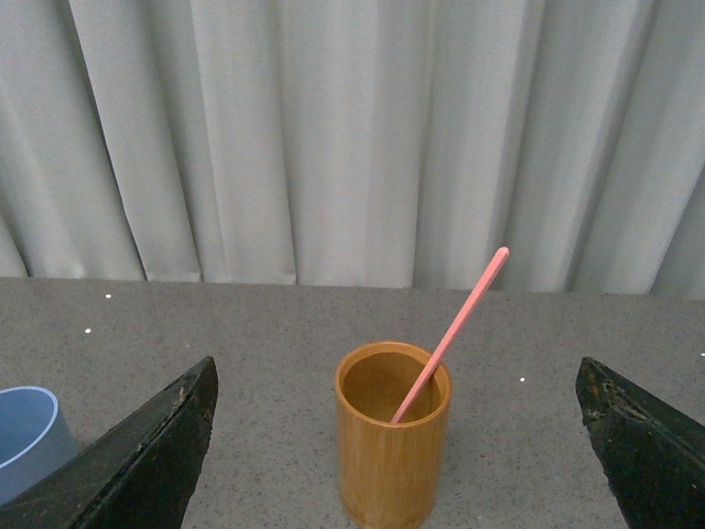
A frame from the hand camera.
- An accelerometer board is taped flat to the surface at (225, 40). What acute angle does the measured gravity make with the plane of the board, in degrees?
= 1
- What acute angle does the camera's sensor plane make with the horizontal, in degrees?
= 60
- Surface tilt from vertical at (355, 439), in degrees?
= 1
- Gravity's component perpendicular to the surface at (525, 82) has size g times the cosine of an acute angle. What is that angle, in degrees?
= 88
